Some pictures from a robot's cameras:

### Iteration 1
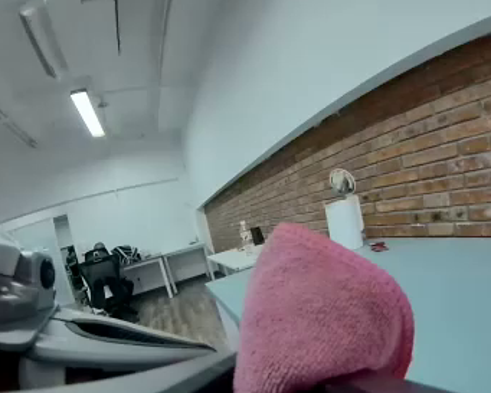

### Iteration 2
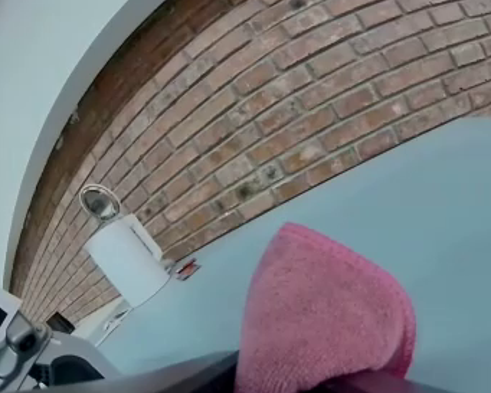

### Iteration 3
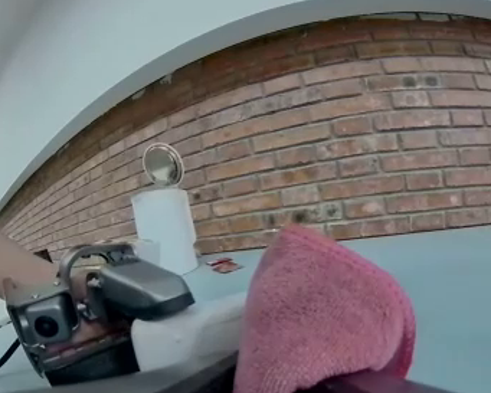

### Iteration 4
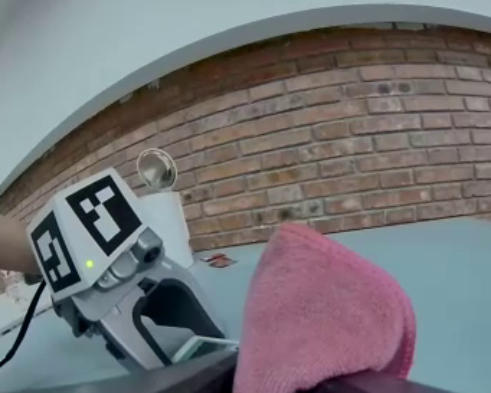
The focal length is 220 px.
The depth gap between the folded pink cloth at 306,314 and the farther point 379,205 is 0.52 m.
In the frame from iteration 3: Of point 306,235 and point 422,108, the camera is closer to point 306,235.
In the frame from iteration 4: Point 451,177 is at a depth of 0.53 m.
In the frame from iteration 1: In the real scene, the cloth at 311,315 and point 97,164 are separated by 4.66 m, point to point.
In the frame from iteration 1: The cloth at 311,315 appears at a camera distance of 0.07 m.
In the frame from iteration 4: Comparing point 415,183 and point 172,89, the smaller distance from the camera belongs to point 415,183.
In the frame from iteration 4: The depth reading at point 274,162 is 0.69 m.
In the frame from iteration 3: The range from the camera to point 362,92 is 0.56 m.
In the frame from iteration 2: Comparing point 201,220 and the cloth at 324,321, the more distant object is point 201,220.
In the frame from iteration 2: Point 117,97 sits 0.65 m from the camera.
